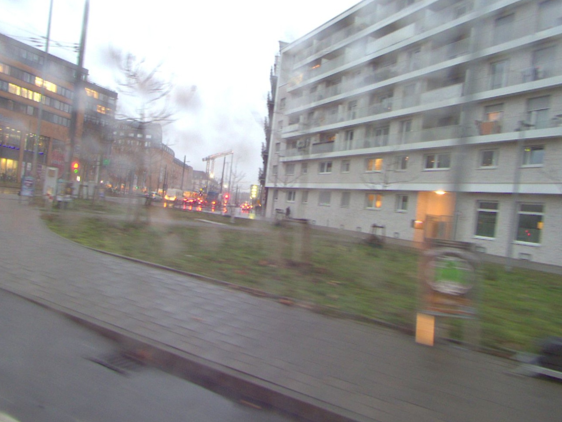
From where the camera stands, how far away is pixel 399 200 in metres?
36.8

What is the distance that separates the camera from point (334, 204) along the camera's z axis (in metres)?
44.2

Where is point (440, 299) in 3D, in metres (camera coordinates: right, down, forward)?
(1.89, 1.03, 5.44)

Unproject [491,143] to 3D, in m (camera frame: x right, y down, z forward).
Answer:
(13.27, -4.11, 29.27)

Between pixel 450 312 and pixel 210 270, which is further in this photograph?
pixel 210 270

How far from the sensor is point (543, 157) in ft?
89.1

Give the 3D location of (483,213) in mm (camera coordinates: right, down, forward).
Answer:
(14060, 190, 32268)

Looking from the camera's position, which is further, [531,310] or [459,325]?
[531,310]

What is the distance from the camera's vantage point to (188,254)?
10012mm

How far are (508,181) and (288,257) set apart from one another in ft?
69.7

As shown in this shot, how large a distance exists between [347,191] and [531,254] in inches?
713

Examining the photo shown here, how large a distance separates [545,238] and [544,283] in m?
13.4

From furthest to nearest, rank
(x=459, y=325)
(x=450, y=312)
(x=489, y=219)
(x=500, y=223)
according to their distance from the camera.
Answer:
1. (x=489, y=219)
2. (x=500, y=223)
3. (x=459, y=325)
4. (x=450, y=312)

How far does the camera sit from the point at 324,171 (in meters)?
45.7

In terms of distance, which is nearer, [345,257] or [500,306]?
[500,306]

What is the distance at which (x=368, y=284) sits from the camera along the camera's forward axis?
31.3ft

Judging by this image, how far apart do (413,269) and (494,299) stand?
12.8 feet

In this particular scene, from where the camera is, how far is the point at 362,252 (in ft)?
58.3

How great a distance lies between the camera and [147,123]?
14.0 metres

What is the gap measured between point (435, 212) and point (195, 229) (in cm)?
2439

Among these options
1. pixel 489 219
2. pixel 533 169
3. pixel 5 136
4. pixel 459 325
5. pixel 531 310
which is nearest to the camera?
pixel 459 325

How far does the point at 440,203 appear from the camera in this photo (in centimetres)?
3585

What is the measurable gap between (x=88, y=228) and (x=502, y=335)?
1055cm
